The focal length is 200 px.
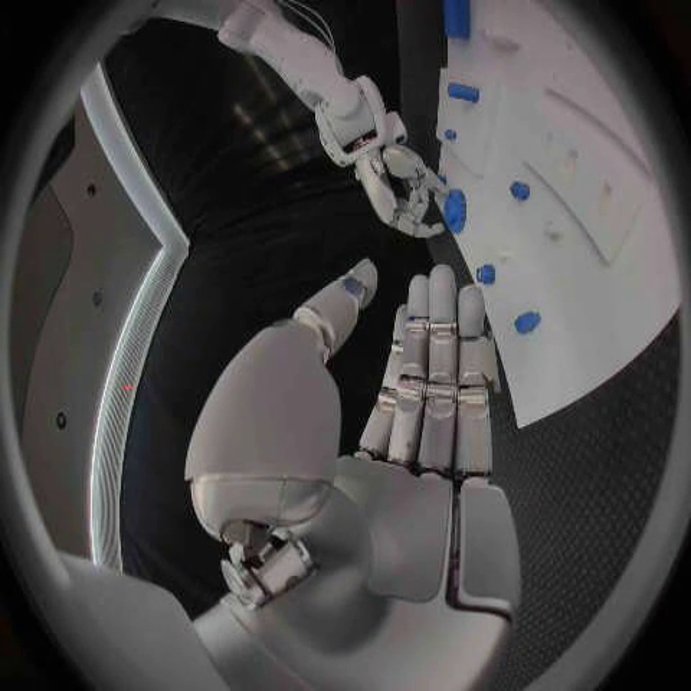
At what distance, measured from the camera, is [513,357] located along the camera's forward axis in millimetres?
180

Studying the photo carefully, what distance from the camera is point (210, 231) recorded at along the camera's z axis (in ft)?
4.88

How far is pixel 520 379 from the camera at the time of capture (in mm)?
169
